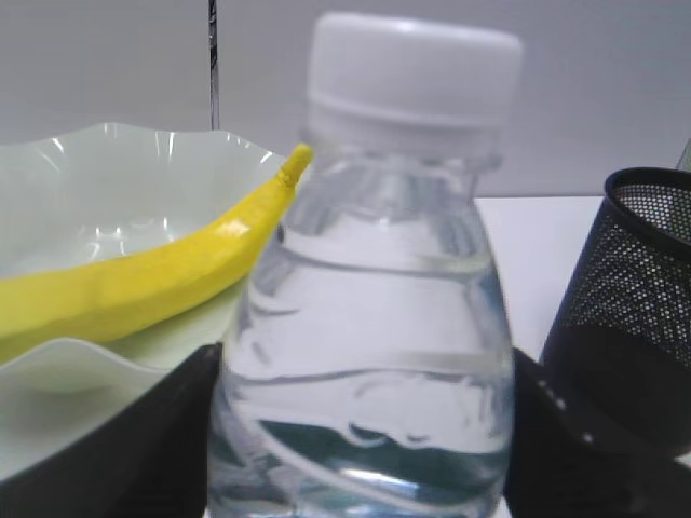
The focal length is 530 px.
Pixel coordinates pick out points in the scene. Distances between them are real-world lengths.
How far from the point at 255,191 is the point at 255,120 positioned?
98mm

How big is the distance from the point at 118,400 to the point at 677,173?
10.57 inches

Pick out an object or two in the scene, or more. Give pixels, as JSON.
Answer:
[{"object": "upright water bottle", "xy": [363, 324]}]

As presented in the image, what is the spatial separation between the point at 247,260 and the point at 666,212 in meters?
0.202

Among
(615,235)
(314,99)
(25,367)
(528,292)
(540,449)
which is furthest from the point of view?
(314,99)

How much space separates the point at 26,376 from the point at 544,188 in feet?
1.305

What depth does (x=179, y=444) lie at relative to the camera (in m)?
0.089

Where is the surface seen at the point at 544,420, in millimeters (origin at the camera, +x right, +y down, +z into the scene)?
(33, 30, 88)

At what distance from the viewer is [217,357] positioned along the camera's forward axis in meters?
0.108

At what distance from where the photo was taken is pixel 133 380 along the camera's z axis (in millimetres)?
207

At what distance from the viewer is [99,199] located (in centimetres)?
31.9

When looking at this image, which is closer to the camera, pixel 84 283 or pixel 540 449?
pixel 540 449

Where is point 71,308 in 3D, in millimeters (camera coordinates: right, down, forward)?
(-104, 26, 203)

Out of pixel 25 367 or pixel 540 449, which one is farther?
pixel 25 367

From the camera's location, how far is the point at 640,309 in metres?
0.209

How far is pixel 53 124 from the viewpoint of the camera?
1.099ft

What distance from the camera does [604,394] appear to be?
23.1 cm

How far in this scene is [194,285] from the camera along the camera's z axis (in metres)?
0.253
